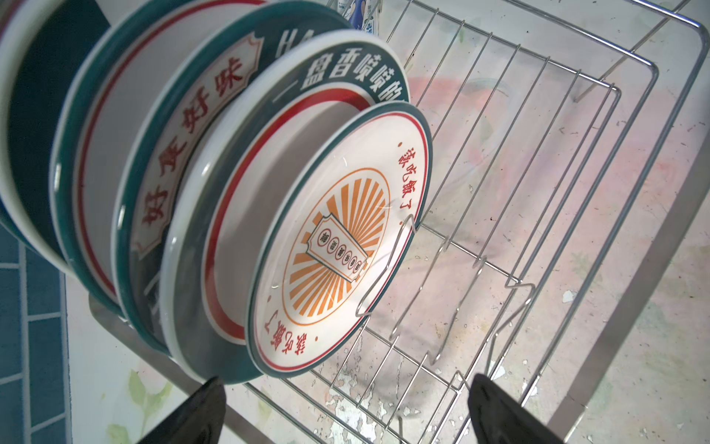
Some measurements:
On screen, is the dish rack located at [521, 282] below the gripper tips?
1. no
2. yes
1
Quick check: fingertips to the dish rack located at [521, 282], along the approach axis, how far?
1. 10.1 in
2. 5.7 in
2
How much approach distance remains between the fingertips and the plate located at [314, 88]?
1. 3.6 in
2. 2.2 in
2
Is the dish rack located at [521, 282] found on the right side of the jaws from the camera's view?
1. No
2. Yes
2
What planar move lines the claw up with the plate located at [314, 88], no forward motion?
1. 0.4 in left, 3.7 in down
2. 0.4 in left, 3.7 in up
2
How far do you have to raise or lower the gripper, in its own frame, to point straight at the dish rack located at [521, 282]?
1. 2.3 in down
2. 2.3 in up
1
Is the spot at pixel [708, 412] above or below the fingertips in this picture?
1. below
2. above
1
